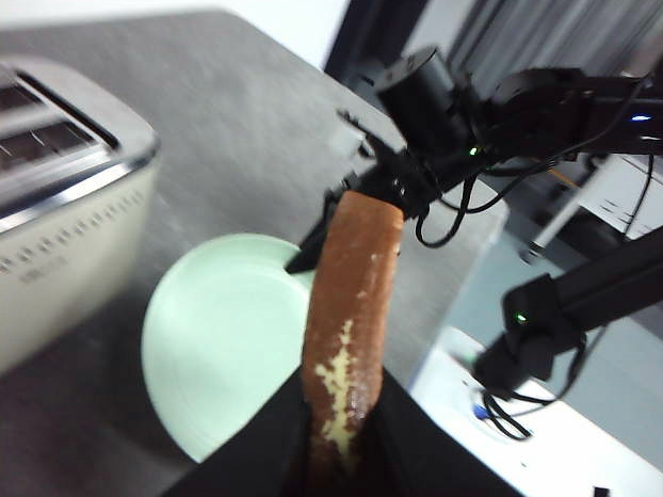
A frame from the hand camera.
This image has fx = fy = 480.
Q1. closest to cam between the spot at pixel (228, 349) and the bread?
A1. bread

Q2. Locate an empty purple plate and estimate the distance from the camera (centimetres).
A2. No empty purple plate in view

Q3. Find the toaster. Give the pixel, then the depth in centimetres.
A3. (55, 229), 32.0 centimeters

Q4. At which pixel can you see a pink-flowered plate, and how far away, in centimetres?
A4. Pink-flowered plate not found

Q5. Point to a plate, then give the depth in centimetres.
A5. (221, 347), 41.6 centimeters

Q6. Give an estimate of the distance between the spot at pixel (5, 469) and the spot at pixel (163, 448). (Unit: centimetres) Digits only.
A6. 11.0

